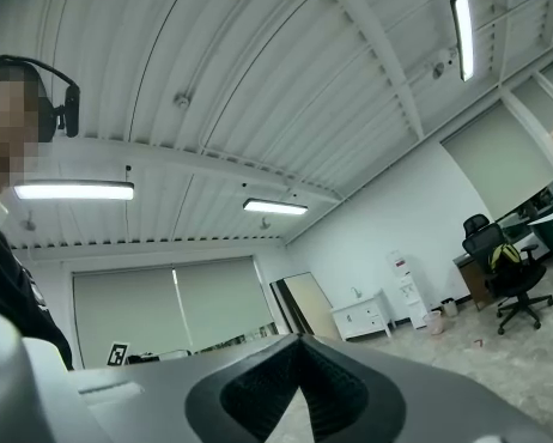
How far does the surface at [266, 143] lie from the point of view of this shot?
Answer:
2.12 m.
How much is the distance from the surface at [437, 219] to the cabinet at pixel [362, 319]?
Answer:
2.27 m.
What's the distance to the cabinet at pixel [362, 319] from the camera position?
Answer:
2.80 m.
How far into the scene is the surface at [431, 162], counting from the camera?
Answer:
2.47 m.
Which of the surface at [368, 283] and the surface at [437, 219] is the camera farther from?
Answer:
The surface at [368, 283].
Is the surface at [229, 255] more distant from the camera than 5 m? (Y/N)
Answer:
N.
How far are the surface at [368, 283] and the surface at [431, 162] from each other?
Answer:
2.64 m.
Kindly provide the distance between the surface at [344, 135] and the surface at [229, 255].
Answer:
3.24 m.
